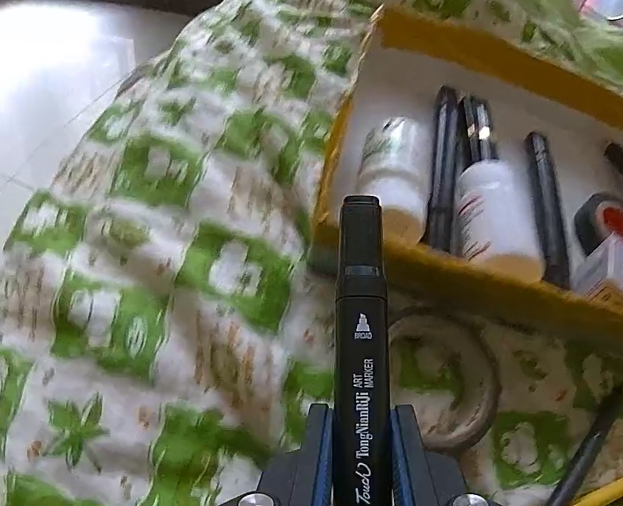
### Taking depth into account, what's the distance between the spot at 396,259 and the spot at 607,165? Round it. Say it as you would aloud.
twenty-three centimetres

### Find the distance between the spot at 177,22 and the camera. Round it. Say it as you would aloud.
one hundred twenty-four centimetres

### Is the spot at 588,273 at less than 50 centimetres from the camera? True or false?
true

### From the camera's point of view, is the spot at 208,335 more than 32 centimetres away? True or false?
false

### closest to cam between the spot at 396,259 and the spot at 607,165?
the spot at 396,259

